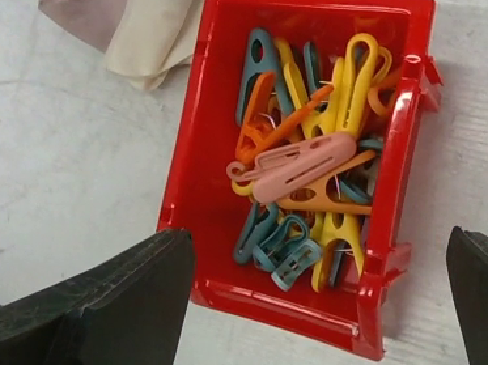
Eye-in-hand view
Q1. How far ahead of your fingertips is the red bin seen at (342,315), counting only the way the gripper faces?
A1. ~3.3 cm

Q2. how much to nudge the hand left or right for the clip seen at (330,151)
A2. 0.8 cm to the right

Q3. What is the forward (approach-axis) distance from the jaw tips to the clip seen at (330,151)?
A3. ~9.6 cm

